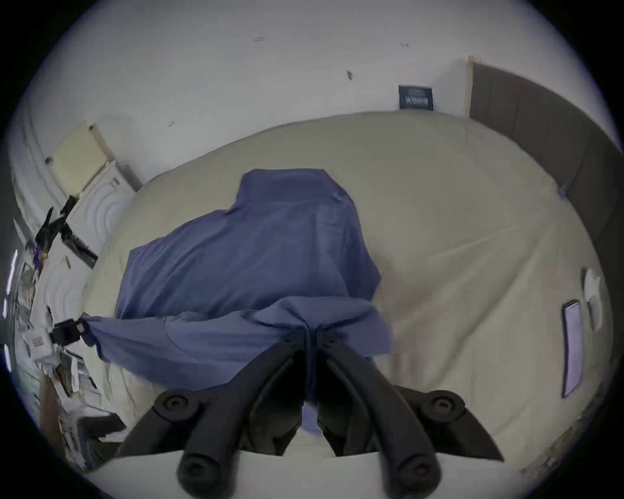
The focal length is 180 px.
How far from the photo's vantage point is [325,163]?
1.320 ft

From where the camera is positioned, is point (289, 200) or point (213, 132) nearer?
point (289, 200)

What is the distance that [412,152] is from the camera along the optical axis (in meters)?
0.36

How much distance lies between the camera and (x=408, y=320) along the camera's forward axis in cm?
18.0

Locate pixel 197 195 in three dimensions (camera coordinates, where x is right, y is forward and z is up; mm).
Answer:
(-351, 480, 166)

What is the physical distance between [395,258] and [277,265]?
0.16m

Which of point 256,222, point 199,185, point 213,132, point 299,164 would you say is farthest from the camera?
point 213,132

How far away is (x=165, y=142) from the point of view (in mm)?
771

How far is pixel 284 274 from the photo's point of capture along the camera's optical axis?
0.23 meters

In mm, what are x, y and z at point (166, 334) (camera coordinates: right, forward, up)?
(-211, 194, -122)

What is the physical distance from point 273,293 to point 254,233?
0.11 meters

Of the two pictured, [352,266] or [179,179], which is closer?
[352,266]

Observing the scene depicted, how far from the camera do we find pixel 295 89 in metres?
0.62

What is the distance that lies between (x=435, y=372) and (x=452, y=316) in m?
0.07

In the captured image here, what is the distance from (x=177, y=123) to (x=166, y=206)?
0.63 m

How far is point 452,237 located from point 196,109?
3.792 ft

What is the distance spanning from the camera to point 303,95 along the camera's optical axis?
2.104 ft

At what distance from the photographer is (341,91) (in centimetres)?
61.7

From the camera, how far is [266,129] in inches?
29.92

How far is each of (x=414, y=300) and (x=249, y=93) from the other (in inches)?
38.87

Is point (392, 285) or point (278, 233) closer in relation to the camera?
point (392, 285)

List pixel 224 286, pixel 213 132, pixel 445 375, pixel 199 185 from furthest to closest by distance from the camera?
pixel 213 132, pixel 199 185, pixel 224 286, pixel 445 375

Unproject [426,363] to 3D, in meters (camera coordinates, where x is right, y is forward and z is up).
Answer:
(0.122, 0.147, -0.121)
